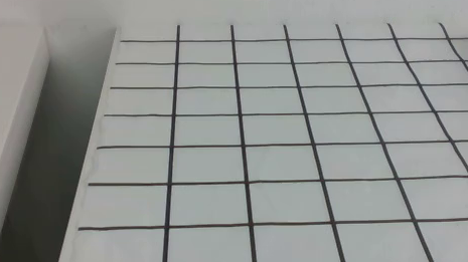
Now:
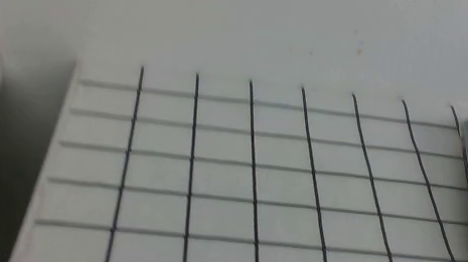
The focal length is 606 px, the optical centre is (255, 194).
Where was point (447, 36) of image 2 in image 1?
out of view
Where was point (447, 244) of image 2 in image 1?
out of view
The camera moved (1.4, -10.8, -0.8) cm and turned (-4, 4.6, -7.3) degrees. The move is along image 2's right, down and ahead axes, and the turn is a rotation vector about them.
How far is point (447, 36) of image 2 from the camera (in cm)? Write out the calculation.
Same point in image 1: out of view, so can't triangulate
Depth ~ 57.5 cm
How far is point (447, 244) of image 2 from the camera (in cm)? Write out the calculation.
Same point in image 1: out of view, so can't triangulate
Depth ~ 50.8 cm
